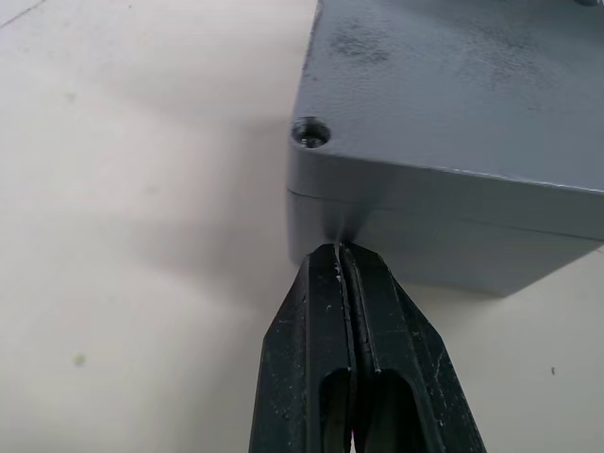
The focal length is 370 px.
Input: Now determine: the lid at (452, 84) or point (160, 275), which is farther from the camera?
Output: Point (160, 275).
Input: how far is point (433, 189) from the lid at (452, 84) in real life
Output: About 0.03 meters.
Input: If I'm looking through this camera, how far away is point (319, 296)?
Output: About 0.07 meters.
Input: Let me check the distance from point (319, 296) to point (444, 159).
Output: About 0.03 meters.
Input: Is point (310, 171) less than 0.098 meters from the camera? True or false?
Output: True.
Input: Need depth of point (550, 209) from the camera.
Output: About 0.07 meters.
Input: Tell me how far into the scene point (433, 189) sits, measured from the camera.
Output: About 0.07 meters.
